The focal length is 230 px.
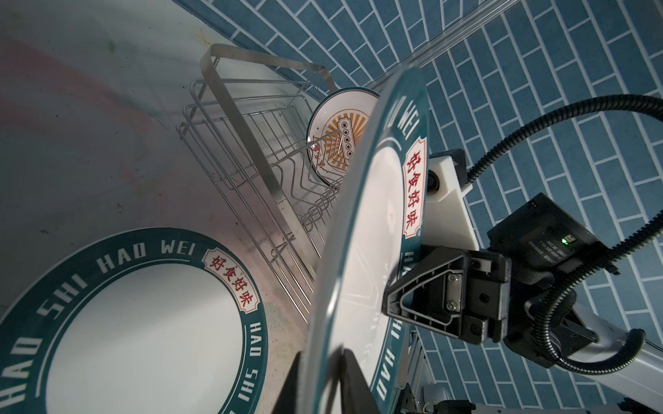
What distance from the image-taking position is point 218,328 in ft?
0.771

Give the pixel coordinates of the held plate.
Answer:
(373, 229)

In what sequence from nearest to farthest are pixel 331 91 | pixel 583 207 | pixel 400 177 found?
pixel 400 177 → pixel 331 91 → pixel 583 207

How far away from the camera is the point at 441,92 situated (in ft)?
2.122

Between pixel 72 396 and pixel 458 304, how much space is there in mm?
266

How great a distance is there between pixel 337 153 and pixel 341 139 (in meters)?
0.026

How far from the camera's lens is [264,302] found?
298 millimetres

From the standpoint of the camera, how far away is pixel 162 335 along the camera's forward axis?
0.651 ft

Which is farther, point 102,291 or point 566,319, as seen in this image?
point 566,319

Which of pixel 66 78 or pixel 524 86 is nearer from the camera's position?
pixel 66 78

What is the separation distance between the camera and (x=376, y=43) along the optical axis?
0.569 metres

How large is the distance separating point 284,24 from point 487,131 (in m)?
0.545

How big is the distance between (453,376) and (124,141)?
971 mm

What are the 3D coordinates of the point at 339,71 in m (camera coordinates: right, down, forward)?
(0.046, -0.384, 0.619)

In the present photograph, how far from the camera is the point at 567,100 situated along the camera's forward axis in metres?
0.532

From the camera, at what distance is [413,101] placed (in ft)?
0.350

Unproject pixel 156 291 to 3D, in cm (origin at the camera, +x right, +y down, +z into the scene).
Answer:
(-14.3, 5.2, 19.9)

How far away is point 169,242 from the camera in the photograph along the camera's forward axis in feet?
0.691
